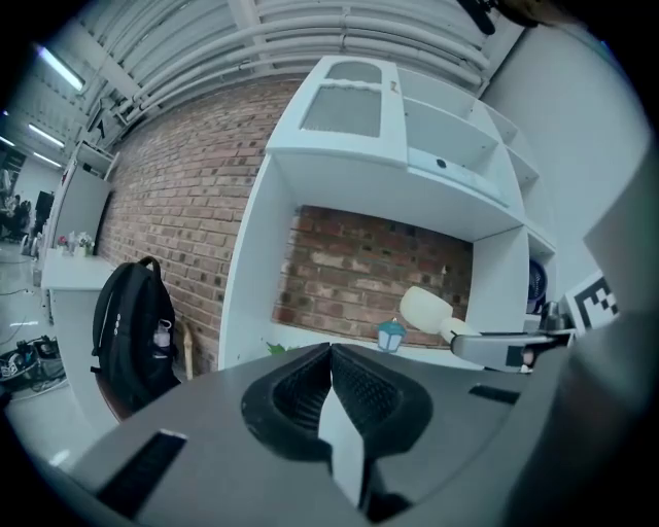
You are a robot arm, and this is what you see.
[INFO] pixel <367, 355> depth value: 85 mm.
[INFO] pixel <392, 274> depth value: 573 mm.
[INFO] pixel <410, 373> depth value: 61 mm.
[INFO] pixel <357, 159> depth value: 283 mm.
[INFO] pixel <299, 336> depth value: 483 mm.
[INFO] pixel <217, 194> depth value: 631 mm.
